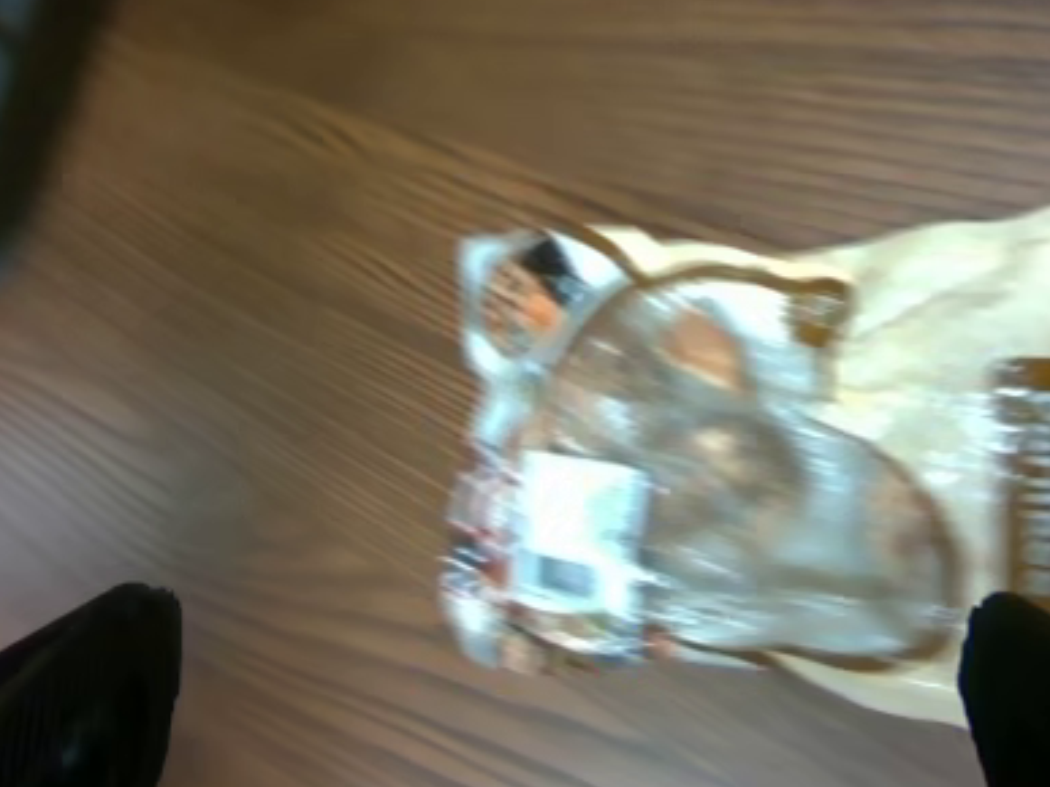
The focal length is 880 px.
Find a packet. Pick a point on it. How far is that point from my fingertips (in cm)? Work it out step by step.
Where the fingertips would meet: at (573, 634), depth ≈ 9.5 cm
Packet: at (820, 440), depth ≈ 27.4 cm
Forward = object depth − fingertip depth = 27.4 − 9.5 = 17.9 cm
Right of the fingertips ≈ 7.7 cm
Down from the fingertips ≈ 0.6 cm
Total distance = √(forward² + right² + down²) = √(17.9² + 7.7² + 0.6²) = 19.5 cm
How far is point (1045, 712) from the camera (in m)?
0.078
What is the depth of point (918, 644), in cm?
25.5
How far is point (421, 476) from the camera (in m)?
0.332
